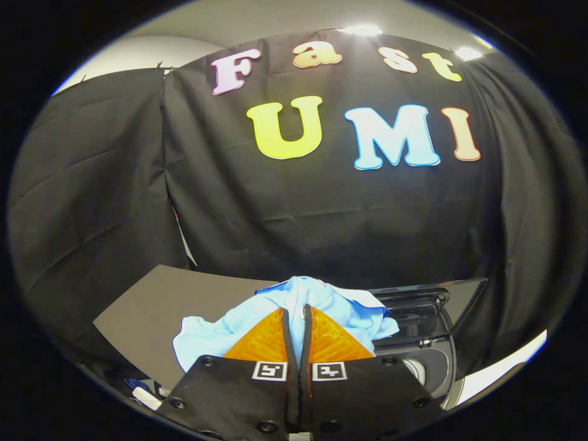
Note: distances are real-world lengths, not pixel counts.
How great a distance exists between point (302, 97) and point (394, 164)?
0.518m

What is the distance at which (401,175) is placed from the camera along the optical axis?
2.375 ft

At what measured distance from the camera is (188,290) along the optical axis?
351 mm

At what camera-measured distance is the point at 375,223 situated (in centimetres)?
82.0

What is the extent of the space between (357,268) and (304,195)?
471 millimetres

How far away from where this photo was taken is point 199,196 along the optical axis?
93.0 centimetres

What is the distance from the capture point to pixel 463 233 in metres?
0.712

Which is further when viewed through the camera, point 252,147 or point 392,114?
point 252,147

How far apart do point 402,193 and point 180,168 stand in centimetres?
105.3

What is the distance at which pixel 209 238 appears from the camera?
98.9cm

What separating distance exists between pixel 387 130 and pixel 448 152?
299mm

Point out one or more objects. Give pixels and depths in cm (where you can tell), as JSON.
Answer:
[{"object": "dark flat tabletop", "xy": [161, 305], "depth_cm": 29.3}, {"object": "light blue garment", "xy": [297, 293]}, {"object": "washing machine", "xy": [431, 362]}]

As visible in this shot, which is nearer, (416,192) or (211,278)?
(211,278)

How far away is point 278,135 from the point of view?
0.812 m

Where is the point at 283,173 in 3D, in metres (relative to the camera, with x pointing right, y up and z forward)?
(-0.048, 0.237, 0.862)

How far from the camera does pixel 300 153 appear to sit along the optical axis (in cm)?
81.7

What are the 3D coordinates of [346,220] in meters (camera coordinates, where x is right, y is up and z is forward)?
(0.230, 0.000, 0.852)

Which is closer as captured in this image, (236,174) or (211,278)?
(211,278)
